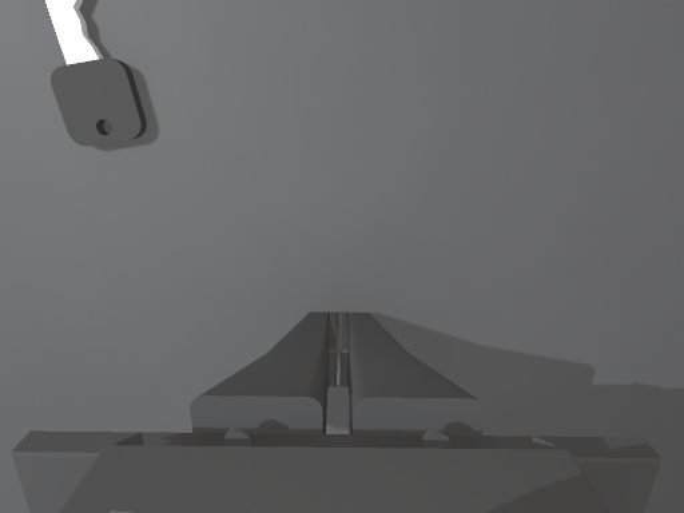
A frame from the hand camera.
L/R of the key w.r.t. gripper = Left.
